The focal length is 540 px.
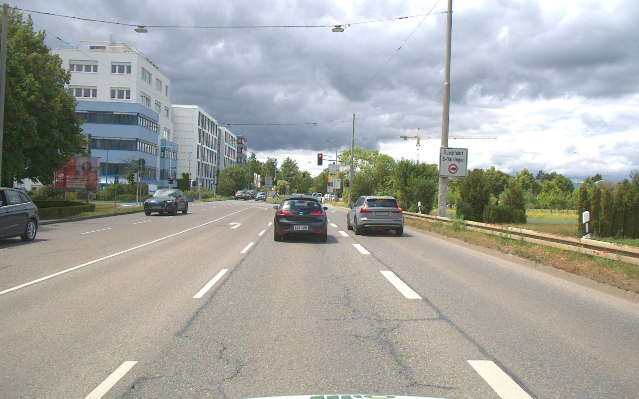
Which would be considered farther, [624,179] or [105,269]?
[624,179]

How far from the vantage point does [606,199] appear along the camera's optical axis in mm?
43856

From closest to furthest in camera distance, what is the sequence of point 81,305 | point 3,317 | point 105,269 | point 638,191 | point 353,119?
1. point 3,317
2. point 81,305
3. point 105,269
4. point 638,191
5. point 353,119

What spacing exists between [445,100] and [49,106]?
26317 millimetres

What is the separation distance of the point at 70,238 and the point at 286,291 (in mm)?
11872

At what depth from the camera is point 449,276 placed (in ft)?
34.1

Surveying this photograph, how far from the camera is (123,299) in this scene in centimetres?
772

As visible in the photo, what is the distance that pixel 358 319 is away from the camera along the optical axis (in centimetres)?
700

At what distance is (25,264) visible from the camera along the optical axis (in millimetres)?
11287

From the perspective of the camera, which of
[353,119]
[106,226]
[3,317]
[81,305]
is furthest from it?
[353,119]

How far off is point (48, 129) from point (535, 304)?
33961 millimetres

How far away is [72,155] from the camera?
42.7 m

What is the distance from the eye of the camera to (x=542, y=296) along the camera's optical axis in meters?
8.42

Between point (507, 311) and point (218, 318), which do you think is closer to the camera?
point (218, 318)

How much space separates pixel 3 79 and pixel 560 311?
2658cm

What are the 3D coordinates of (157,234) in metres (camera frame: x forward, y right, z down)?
(19.58, -6.10, 1.33)

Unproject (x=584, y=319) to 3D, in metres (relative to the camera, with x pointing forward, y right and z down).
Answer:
(6.84, 3.31, 1.50)

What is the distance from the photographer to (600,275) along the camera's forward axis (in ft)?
30.0

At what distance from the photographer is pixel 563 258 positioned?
11.1 metres

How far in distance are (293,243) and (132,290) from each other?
8514mm

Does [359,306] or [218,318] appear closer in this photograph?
[218,318]

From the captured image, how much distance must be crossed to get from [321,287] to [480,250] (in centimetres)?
762

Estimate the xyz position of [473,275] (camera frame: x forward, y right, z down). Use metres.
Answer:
(10.54, 2.92, 1.49)
